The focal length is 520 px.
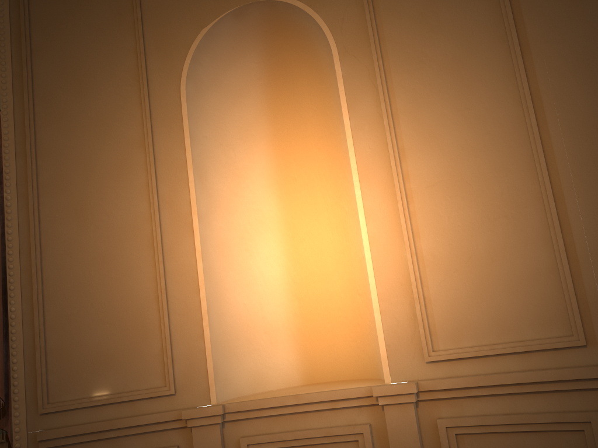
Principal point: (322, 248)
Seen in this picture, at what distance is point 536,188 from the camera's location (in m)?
2.30

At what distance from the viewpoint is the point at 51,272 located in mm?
2837

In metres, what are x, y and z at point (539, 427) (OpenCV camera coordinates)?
(0.92, 0.77, 2.21)

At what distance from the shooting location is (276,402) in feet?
8.68

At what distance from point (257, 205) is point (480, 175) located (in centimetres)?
144

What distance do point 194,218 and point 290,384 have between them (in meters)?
1.14

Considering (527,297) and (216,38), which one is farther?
(216,38)

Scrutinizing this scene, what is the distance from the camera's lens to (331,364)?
310 centimetres

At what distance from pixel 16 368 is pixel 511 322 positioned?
2.50 m

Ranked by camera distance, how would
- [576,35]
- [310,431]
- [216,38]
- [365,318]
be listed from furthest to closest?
[216,38]
[365,318]
[310,431]
[576,35]

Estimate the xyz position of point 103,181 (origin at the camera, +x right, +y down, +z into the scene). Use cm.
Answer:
(-125, -38, 296)

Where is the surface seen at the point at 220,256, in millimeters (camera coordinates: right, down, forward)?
(-603, 53, 3049)

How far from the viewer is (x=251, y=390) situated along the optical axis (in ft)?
9.86

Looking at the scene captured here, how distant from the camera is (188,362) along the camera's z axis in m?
2.78

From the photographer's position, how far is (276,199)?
332 centimetres

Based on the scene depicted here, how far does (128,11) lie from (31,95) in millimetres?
762

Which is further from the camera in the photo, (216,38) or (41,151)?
(216,38)

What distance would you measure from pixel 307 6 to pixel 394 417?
2279 mm

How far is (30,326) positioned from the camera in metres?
2.77

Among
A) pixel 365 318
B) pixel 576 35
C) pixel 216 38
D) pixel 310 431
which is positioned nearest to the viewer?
pixel 576 35

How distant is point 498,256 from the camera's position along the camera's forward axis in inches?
93.3

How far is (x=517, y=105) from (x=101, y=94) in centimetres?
231
